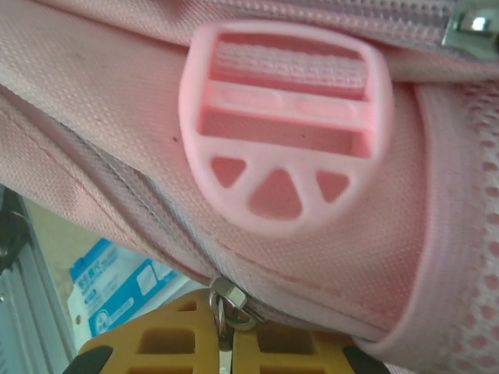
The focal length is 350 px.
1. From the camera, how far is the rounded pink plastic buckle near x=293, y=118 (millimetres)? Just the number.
62
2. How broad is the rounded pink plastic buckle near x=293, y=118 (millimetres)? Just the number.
37
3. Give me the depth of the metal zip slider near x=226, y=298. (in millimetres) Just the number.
64
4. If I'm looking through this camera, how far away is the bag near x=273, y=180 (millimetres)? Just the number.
60
